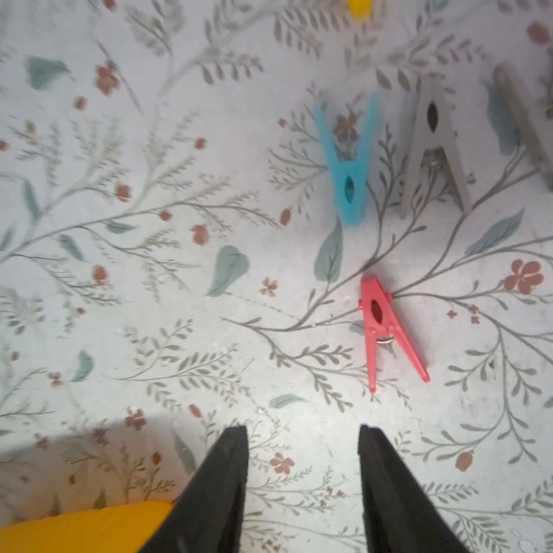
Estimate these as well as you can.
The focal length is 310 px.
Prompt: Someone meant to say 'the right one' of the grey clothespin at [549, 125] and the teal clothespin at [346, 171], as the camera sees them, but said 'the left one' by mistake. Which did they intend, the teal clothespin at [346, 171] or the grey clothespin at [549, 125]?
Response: The grey clothespin

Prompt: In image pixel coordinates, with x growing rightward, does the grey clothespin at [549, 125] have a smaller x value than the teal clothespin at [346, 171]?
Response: No

